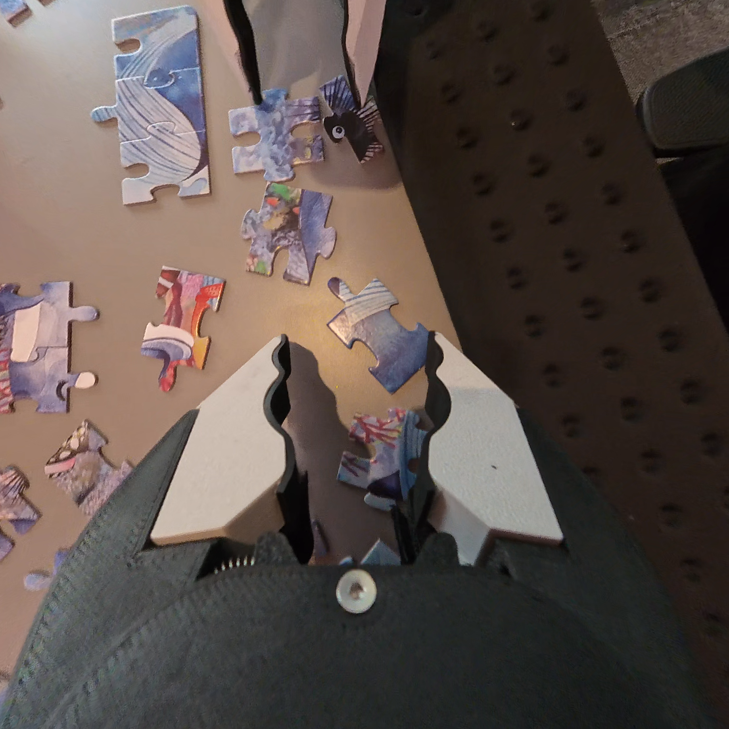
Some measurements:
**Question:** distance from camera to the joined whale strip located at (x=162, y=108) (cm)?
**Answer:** Its depth is about 16.9cm.

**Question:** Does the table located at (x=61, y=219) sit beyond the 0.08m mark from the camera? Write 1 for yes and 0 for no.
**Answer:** 1

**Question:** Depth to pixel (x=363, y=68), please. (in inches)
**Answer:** Roughly 5.6in from the viewpoint.

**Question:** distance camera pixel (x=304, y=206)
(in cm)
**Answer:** Looks like 16.3cm.

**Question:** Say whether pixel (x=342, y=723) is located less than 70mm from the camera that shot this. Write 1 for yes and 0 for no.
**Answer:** 1

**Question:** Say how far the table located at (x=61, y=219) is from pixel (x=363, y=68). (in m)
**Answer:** About 0.172m.

